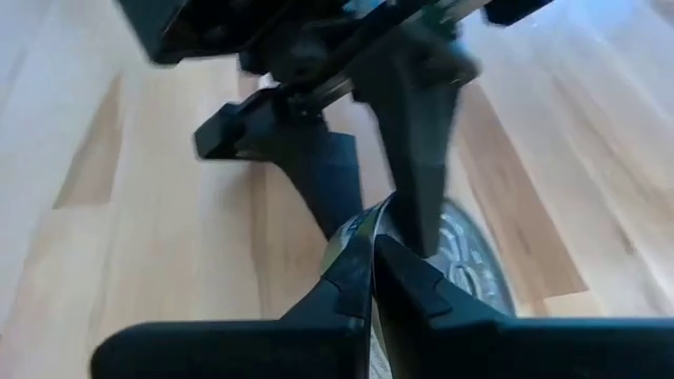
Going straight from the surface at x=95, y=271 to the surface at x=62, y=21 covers 9.7 inches.
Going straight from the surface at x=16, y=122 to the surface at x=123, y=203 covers 4.4 inches.
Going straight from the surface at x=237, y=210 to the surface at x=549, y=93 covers 10.1 inches.
